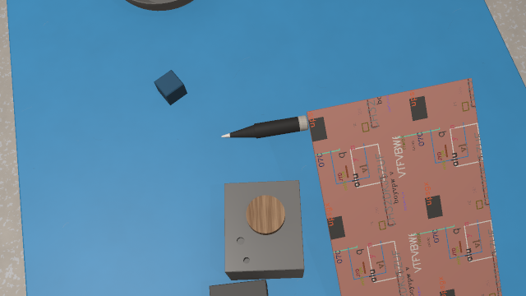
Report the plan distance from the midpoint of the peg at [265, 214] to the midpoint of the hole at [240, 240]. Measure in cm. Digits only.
3
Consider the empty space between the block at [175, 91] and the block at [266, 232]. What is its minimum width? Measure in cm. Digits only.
13
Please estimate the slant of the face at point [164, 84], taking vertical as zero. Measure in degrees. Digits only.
90
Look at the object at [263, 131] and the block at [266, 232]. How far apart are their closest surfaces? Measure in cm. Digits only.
6
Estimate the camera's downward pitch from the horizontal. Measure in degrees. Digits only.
69
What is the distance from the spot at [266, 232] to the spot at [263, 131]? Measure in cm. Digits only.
12
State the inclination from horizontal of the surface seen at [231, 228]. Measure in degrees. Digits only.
0
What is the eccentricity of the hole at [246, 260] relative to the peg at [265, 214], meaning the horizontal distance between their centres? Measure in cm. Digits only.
4
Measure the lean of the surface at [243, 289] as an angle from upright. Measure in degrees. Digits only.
90
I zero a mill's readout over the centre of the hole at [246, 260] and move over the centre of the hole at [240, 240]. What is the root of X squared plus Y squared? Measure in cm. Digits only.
2
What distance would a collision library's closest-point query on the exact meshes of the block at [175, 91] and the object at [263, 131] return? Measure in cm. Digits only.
7
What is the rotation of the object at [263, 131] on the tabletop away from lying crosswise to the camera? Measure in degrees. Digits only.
9
